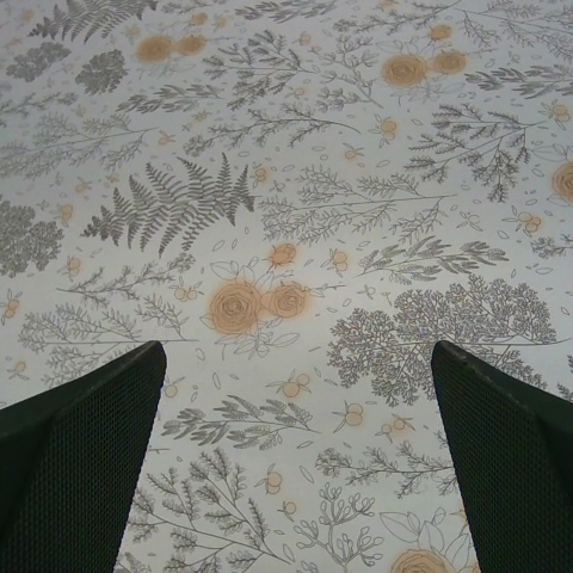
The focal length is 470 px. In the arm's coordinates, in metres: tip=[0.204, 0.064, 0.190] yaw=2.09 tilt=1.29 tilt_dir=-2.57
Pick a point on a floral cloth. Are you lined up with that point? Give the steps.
Floral cloth: pixel (296, 191)
Where the gripper would land if it went straight down: (345, 427)
Offset right in the picture ≈ -0.036 m
Offset up in the picture ≈ 0.191 m
Picture right, in the arm's axes = (cos(yaw), sin(yaw)) = (cos(2.09), sin(2.09)) = (-0.496, 0.868)
Picture up, in the arm's axes = (-sin(yaw), cos(yaw)) = (-0.868, -0.496)
Move = offset right · picture right + offset up · picture up = -0.036 · (-0.496, 0.868) + 0.191 · (-0.868, -0.496) = (-0.148, -0.126) m
Goal = tip + move = (0.204, 0.064) + (-0.148, -0.126) = (0.056, -0.062) m
Distance to move = √((-0.148)² + (-0.126)²) = 0.194 m
Lined up (within 0.02 m)? 0.194 ≥ 0.02, so no
